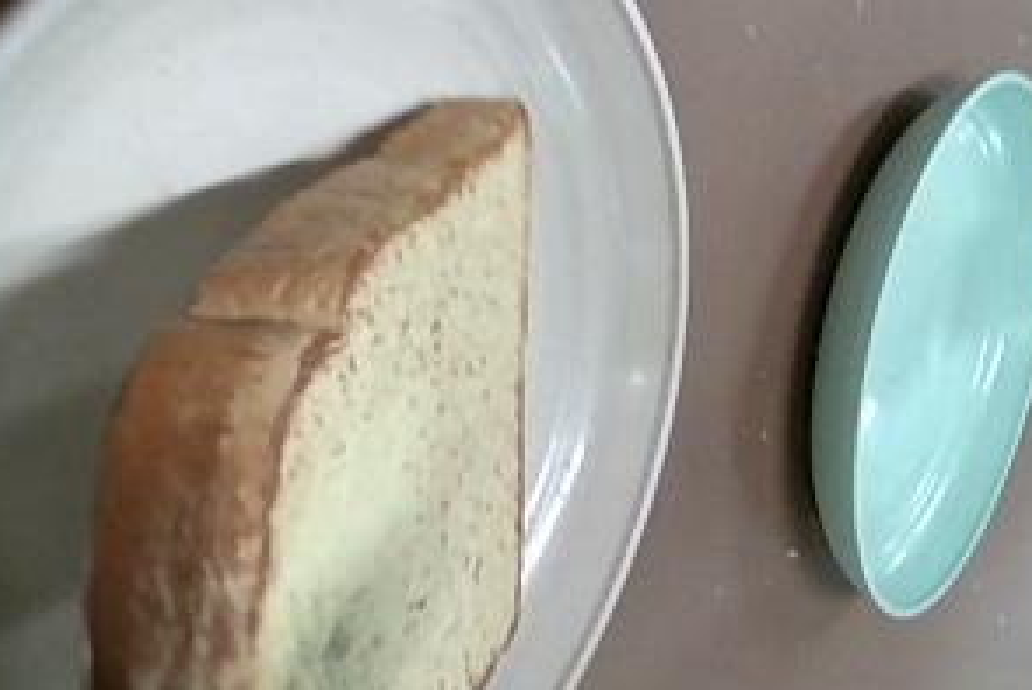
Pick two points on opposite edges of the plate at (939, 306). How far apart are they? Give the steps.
True size ≈ 18.8 cm
Edges: (878, 605), (983, 83)
Size in the image = √((983 - 878)² + (605 - 83)²) = 532 px
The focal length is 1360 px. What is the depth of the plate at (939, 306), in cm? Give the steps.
Distance from the camera = focal length · true size / size in the image = 1360 · 18.8 / 532 = 48.1 cm
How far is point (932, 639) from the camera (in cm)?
61.6
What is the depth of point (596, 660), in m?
0.36
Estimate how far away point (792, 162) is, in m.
0.41
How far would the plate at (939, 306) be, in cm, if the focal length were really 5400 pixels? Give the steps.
Distance from the camera = focal length · true size / size in the image = 5400 · 18.8 / 532 = 190.8 cm
